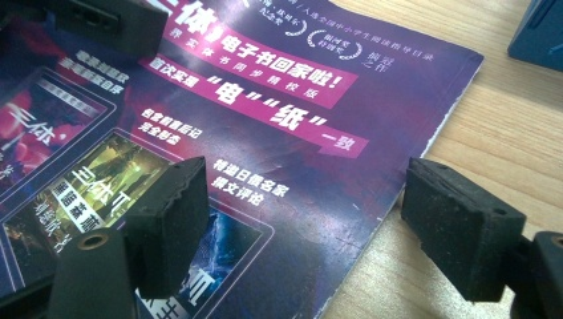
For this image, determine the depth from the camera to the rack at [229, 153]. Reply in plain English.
There isn't a rack in this view.
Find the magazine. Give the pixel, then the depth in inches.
[279, 133], 4.7 in
